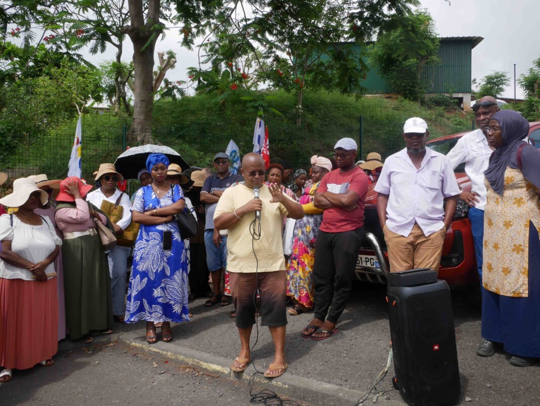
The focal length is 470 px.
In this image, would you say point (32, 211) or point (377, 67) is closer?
point (32, 211)

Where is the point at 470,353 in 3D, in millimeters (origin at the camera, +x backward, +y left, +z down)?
(-4316, -1840, 1377)

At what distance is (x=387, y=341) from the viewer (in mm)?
4758

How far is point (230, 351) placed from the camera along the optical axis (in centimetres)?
485

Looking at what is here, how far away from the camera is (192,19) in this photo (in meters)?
10.3

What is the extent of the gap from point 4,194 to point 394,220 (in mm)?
7653

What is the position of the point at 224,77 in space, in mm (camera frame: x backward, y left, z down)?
(-8195, 795, -2184)

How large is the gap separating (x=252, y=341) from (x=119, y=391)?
1471 mm

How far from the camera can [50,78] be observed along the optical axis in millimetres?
22609

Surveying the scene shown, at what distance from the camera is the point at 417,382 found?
3.28m

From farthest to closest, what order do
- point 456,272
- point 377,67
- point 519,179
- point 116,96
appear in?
point 377,67
point 116,96
point 456,272
point 519,179

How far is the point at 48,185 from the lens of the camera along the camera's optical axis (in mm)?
5523

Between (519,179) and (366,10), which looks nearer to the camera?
(519,179)

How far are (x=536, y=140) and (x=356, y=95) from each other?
7587 millimetres

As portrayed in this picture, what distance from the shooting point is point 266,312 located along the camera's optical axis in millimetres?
4250

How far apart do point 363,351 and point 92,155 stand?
24.6ft

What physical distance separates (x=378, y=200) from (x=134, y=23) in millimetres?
8046

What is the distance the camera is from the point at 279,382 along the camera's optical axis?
4027 mm

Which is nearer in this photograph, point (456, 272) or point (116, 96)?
point (456, 272)

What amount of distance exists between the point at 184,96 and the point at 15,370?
717cm

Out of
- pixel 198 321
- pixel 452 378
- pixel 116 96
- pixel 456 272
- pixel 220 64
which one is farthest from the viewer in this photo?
pixel 116 96

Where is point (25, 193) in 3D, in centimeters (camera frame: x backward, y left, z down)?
(-480, 249, -10)

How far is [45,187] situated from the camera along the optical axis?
5.53 m
